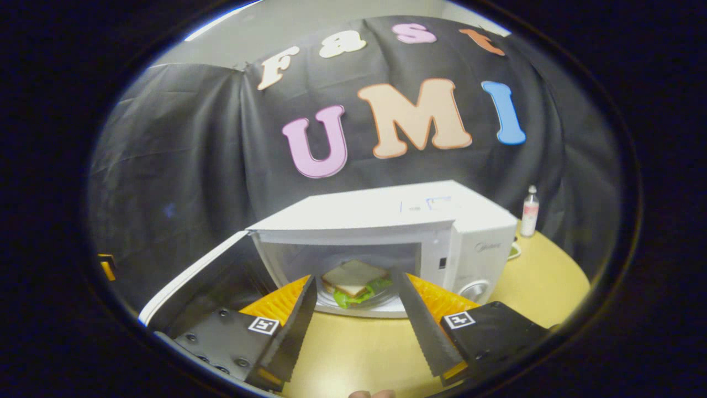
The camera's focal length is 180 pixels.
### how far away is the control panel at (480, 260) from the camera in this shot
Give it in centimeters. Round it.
17 centimetres or so.

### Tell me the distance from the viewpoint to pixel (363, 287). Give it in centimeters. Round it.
I'd estimate 36 centimetres.

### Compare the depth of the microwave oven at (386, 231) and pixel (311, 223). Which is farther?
Pixel (311, 223) is more distant.

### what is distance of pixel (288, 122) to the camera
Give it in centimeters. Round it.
Maybe 71 centimetres.

